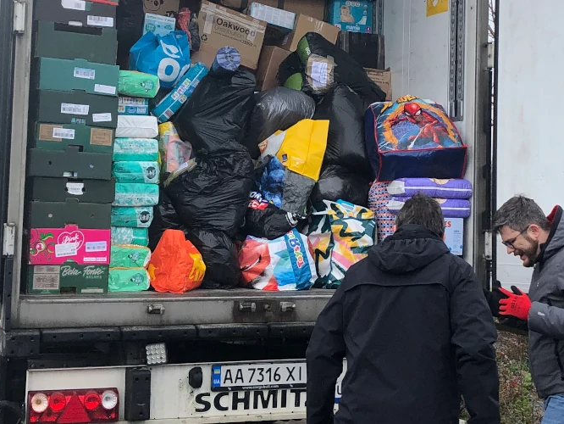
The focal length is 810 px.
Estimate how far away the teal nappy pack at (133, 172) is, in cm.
391.0
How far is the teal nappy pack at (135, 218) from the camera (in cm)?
395.1
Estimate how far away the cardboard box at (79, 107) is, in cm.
346.7
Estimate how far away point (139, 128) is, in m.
3.97
